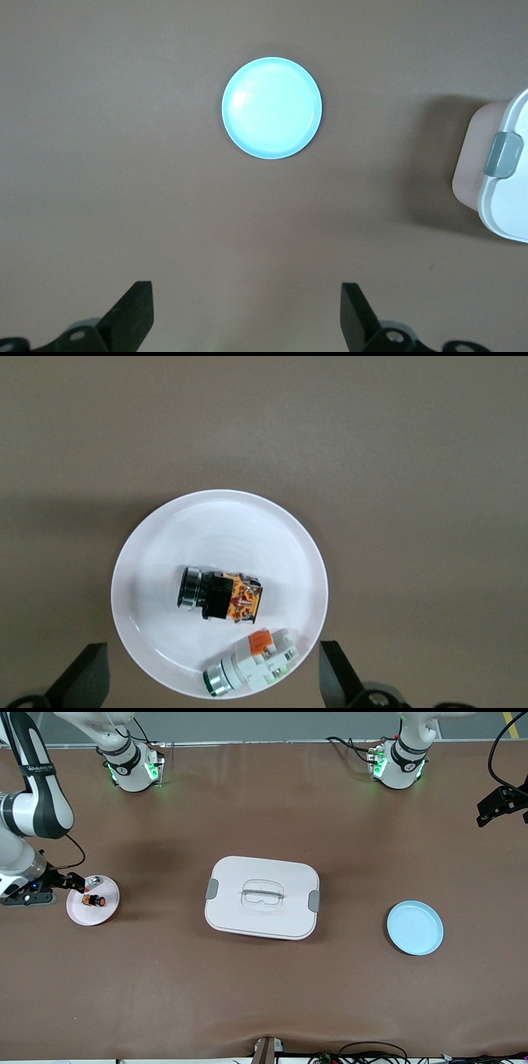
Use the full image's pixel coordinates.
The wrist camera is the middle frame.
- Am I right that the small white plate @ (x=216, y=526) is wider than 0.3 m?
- no
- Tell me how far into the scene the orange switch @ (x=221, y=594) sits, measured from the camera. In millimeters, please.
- Depth: 289 mm.
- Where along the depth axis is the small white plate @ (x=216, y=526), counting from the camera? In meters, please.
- I'd estimate 0.311 m.
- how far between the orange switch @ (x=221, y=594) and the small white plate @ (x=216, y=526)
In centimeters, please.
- My estimate is 5.9 cm.
